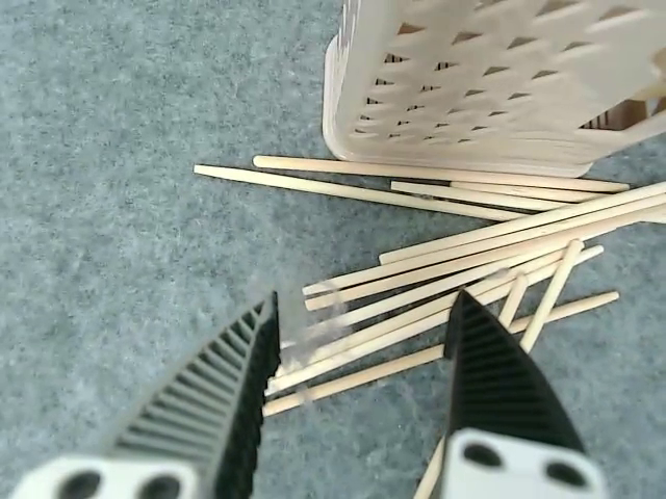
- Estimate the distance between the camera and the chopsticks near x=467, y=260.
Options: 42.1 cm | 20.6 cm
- 20.6 cm
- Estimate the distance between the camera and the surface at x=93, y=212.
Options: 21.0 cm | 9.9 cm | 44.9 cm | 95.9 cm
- 21.0 cm
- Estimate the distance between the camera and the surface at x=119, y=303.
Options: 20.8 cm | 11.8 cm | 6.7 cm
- 20.8 cm
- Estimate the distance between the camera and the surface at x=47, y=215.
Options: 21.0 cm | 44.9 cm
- 21.0 cm
